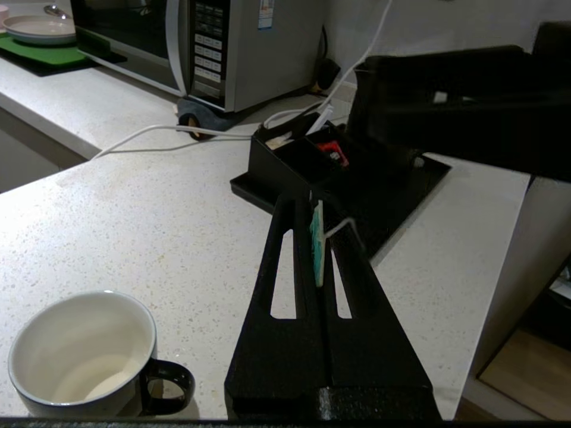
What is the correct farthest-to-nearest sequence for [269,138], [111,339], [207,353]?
[269,138]
[207,353]
[111,339]

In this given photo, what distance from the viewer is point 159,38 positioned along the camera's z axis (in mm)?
760

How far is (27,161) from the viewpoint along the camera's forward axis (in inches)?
35.52

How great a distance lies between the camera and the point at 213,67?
69.8 centimetres

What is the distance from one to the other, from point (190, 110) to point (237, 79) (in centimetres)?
10.4

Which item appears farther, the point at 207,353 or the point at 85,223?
the point at 85,223

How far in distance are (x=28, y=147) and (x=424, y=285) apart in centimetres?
88.4

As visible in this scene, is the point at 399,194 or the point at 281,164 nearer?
the point at 281,164

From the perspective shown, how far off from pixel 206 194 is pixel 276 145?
5.13 inches

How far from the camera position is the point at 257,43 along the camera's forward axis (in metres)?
0.714

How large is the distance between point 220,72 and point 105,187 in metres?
0.295

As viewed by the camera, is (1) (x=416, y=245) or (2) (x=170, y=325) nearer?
(2) (x=170, y=325)

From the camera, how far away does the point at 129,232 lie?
0.494m

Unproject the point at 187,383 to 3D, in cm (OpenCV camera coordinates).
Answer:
(-6.9, 12.1, 27.2)

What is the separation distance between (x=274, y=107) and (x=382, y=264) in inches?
20.19

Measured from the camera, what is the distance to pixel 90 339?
27.0 cm

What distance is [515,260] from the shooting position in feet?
3.004

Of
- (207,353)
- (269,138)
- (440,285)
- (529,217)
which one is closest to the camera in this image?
(207,353)

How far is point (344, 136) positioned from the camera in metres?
0.614

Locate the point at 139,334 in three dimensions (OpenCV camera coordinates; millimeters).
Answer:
(-106, 87, 276)

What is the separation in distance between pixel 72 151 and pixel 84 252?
0.372 metres

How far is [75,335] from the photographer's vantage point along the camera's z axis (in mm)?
267

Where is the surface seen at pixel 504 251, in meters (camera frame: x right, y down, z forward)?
(0.309, 0.053, 0.546)
